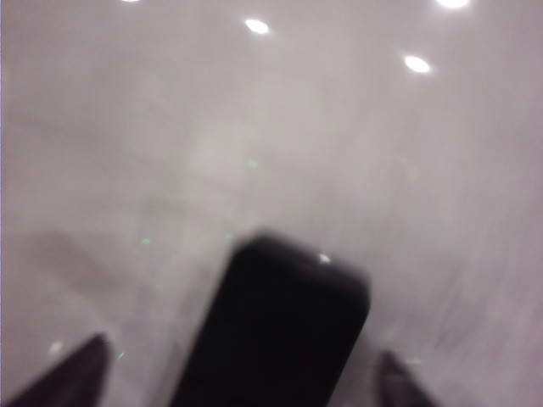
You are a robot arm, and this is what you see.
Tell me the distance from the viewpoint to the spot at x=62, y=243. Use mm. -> 178
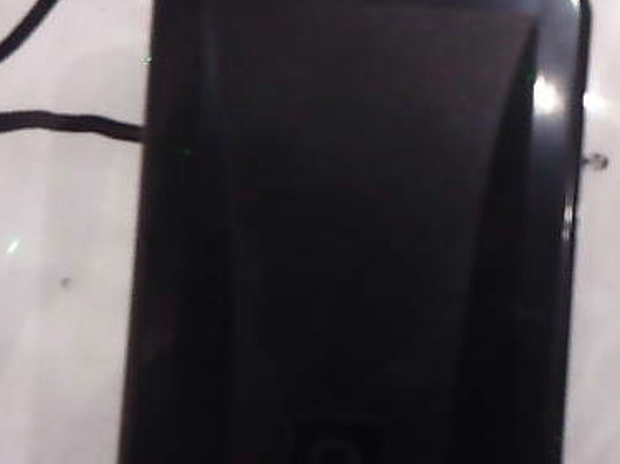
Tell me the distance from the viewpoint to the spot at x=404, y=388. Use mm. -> 78
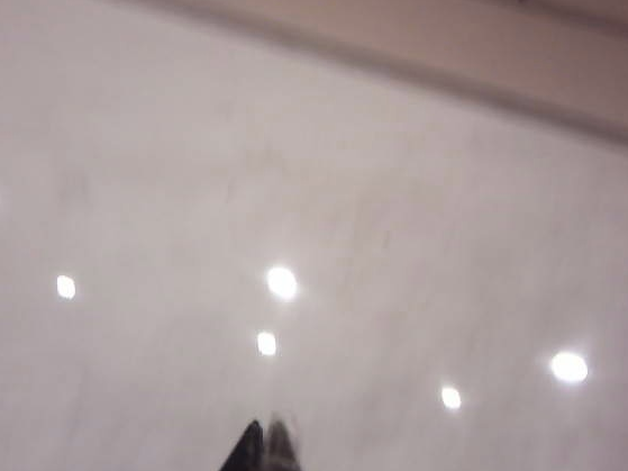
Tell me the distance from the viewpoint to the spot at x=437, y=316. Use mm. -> 389
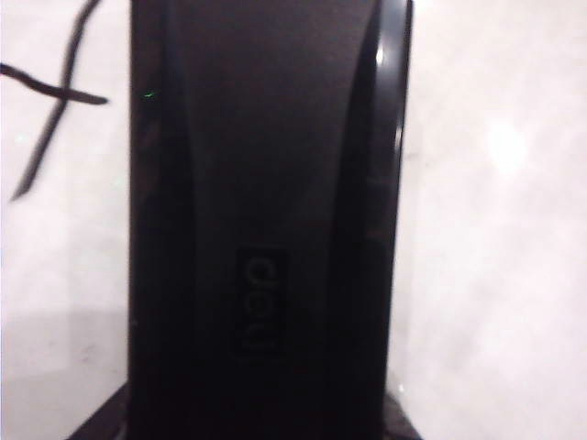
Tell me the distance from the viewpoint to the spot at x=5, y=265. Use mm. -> 109
